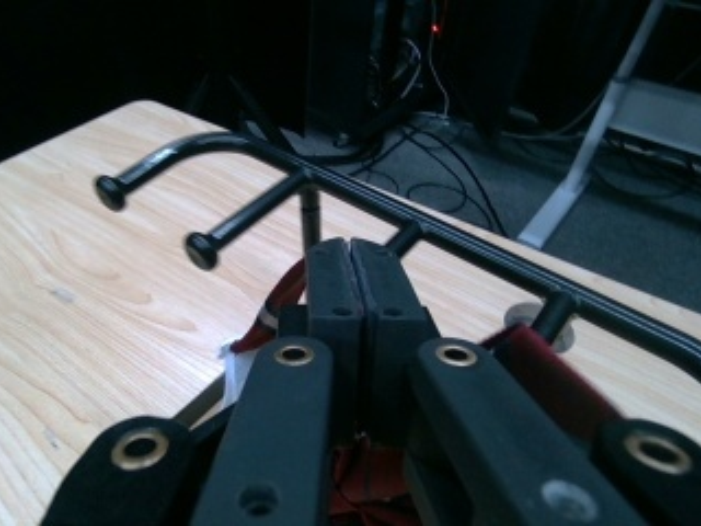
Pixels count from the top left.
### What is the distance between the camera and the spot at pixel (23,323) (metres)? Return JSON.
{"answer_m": 0.336}

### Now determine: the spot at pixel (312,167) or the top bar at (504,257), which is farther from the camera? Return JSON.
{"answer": "spot at pixel (312,167)"}

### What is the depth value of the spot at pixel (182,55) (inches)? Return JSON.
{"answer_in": 52.2}

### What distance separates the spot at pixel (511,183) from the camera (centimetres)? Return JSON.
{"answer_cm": 163.1}

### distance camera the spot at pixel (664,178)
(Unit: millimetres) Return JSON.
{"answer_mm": 1702}

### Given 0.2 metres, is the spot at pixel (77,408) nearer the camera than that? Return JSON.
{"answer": false}

